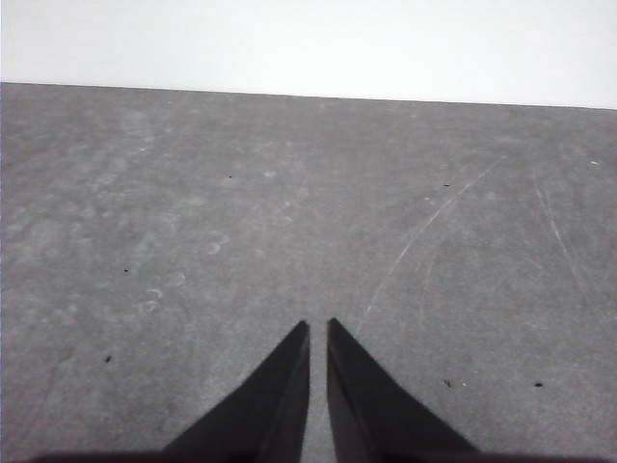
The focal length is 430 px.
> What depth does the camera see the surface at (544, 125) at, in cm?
62.8 centimetres
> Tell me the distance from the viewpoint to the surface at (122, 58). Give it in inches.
26.1 inches
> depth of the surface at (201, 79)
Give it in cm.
68.0 centimetres
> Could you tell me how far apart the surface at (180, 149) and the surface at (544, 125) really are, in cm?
50.3 centimetres
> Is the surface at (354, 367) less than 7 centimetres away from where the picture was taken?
nope
